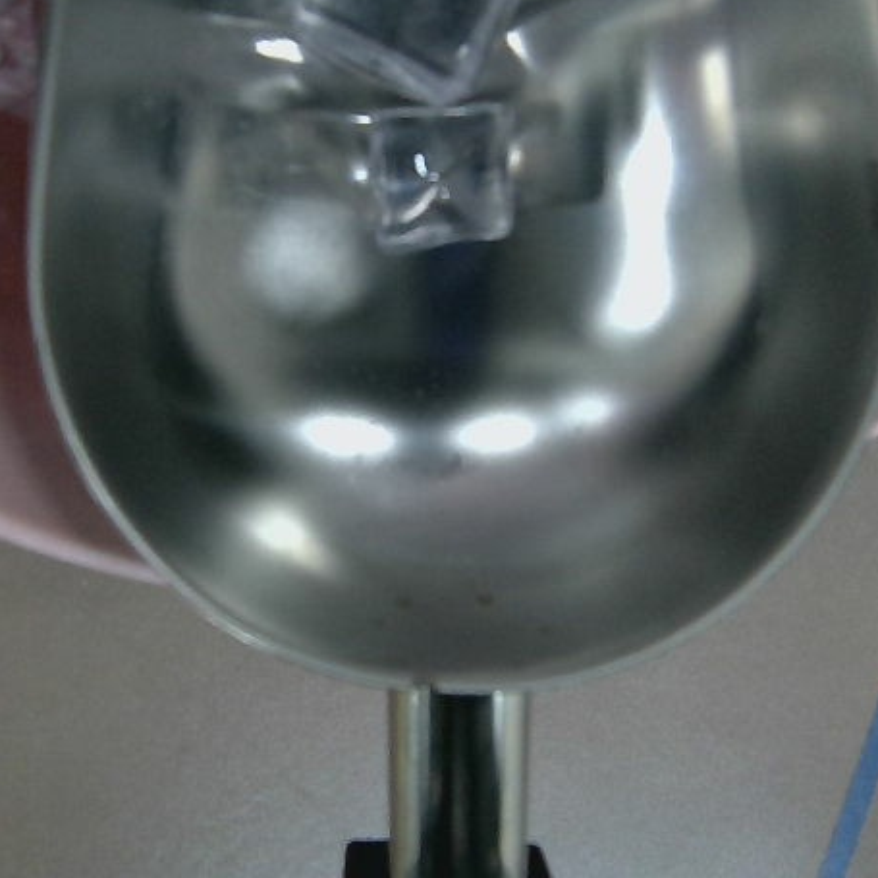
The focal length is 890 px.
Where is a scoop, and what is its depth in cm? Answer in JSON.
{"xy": [462, 338], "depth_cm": 12.1}
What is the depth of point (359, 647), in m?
0.11
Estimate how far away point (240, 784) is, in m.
0.24
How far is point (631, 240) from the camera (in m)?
0.12
